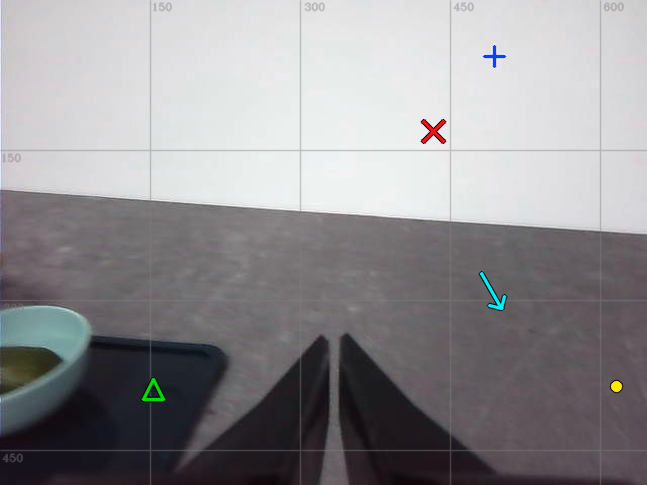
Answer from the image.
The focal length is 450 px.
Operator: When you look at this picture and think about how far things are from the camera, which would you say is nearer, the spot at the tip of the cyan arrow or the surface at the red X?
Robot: the spot at the tip of the cyan arrow
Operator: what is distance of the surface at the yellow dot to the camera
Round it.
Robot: about 0.40m
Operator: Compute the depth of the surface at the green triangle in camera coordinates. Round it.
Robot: about 0.39m
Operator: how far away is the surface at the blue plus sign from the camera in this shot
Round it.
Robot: about 0.61m
